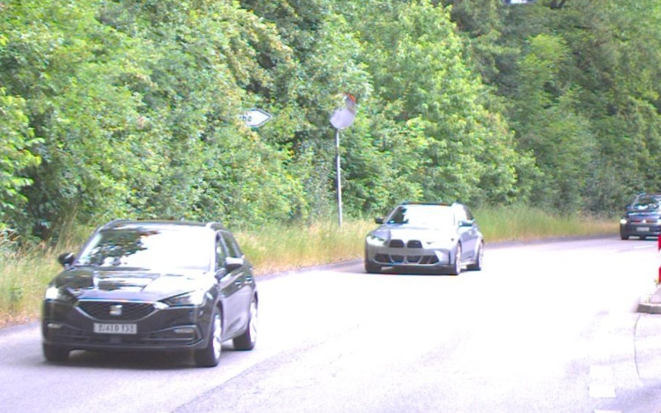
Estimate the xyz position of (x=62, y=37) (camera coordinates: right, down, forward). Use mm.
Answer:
(-3461, -2176, 31871)

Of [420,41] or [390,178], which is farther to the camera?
[420,41]

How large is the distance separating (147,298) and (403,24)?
41.8 metres

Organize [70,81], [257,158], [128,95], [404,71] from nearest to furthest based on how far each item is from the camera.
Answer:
[70,81]
[128,95]
[257,158]
[404,71]

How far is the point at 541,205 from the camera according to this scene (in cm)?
7522

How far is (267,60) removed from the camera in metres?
47.9

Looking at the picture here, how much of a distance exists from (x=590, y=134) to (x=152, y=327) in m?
56.0

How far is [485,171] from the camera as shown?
218ft

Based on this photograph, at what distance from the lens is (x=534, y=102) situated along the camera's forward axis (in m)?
78.8

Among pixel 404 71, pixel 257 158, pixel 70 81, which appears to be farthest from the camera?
pixel 404 71

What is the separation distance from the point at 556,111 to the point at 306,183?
31695 millimetres

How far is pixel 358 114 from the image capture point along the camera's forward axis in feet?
180

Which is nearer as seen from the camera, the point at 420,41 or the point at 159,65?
the point at 159,65

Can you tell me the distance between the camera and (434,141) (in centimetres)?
6192

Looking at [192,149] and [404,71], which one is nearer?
[192,149]

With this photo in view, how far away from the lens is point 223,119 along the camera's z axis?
142 ft

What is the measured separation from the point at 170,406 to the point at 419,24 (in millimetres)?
46058

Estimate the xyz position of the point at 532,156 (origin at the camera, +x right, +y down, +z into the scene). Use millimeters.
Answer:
(5904, -1447, 72168)

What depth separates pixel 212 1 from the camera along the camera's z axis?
46.8 m

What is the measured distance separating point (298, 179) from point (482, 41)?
20507 mm

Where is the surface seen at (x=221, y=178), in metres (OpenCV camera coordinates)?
(-1.90, -0.49, 42.62)

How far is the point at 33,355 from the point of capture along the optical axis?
1008 inches

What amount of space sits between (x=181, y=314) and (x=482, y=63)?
42258 mm
